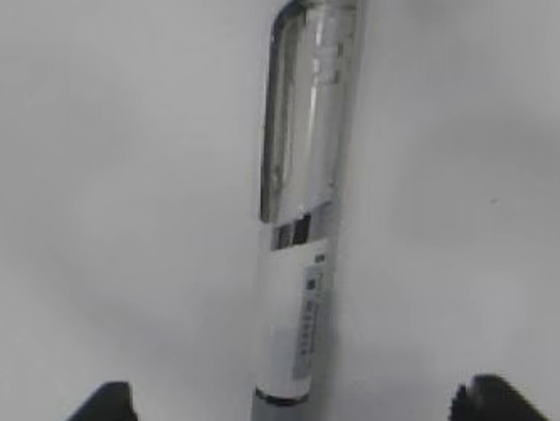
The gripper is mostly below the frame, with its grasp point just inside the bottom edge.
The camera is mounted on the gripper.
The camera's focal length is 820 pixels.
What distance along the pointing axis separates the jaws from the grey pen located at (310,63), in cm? 5.9 cm
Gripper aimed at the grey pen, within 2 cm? No
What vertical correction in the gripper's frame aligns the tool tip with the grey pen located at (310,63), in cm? Up: 3.6 cm
